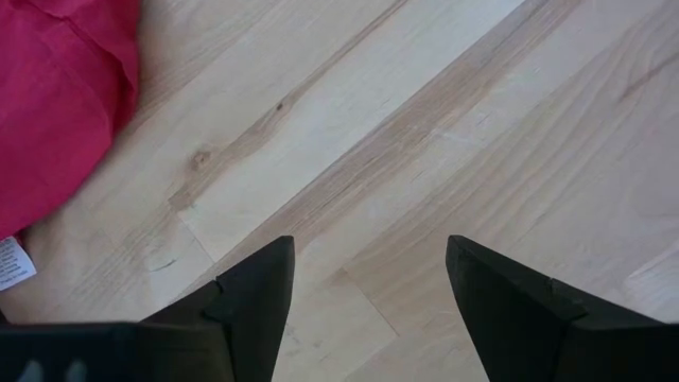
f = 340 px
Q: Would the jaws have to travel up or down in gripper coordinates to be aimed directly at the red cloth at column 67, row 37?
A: up
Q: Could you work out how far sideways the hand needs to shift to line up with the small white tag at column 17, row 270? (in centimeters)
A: left: 21.3 cm
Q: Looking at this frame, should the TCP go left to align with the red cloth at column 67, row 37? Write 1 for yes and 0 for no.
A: 1
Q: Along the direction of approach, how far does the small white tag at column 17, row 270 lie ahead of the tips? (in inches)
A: 3.4 in
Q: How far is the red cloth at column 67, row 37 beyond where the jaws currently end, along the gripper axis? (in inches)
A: 3.9 in
